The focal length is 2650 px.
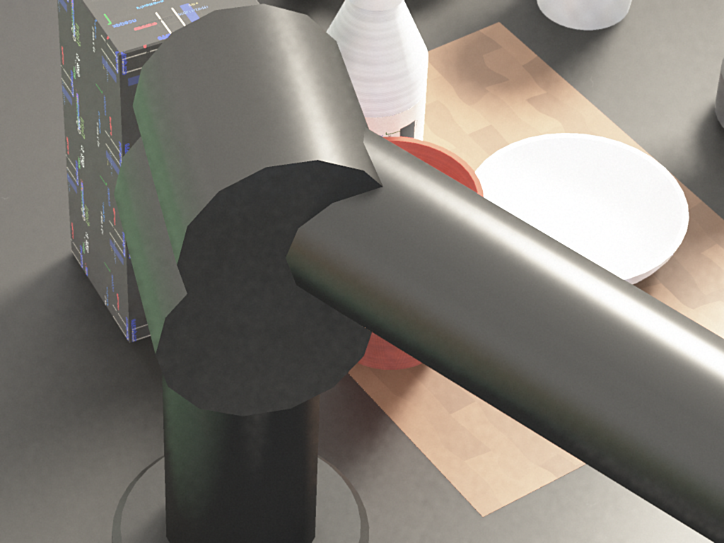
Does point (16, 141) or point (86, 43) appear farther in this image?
point (16, 141)

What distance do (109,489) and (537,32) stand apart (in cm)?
41.2

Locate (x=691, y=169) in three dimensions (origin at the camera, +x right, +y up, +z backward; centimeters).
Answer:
(17.6, 5.5, -141.7)

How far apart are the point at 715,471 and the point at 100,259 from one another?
0.45 m

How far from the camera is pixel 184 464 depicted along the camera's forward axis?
43.96 inches

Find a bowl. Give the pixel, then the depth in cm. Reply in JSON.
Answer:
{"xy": [592, 199], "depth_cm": 138.8}

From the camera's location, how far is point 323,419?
127.5 cm

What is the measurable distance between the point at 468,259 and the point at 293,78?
0.10 m

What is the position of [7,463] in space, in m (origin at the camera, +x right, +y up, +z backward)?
(-0.167, -0.090, -1.248)

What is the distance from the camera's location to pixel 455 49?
4.867ft

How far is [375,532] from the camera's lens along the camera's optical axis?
1.23 m

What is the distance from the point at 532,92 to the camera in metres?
1.46

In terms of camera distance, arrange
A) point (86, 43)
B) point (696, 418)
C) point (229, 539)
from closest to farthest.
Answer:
point (696, 418) → point (229, 539) → point (86, 43)

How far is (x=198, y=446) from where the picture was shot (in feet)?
3.62

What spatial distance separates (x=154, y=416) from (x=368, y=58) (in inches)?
7.88

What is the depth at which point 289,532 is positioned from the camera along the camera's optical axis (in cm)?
114.6

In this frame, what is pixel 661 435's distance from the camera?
95.3cm

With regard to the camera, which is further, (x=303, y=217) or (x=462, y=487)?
(x=462, y=487)
